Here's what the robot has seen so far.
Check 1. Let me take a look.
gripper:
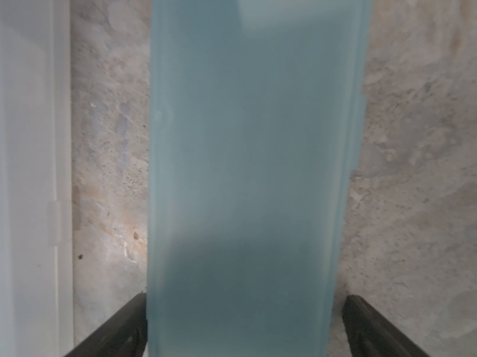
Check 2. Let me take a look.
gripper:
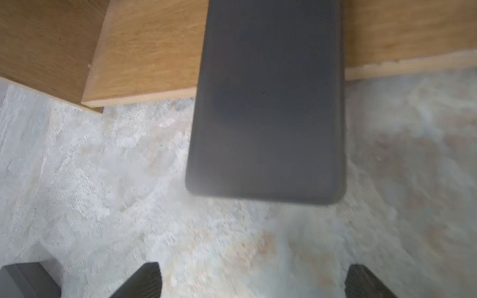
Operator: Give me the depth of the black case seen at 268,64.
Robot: about 10.6 cm
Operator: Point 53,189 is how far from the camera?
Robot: about 29.5 cm
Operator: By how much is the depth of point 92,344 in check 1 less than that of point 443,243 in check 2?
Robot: 3.1 cm
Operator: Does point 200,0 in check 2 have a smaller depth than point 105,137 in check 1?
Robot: no
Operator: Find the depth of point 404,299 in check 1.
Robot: about 9.2 cm
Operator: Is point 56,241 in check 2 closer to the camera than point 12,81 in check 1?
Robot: no
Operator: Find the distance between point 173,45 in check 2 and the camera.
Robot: about 18.7 cm
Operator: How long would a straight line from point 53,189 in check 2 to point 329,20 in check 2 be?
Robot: about 33.9 cm
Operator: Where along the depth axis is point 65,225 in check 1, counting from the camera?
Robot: about 10.1 cm
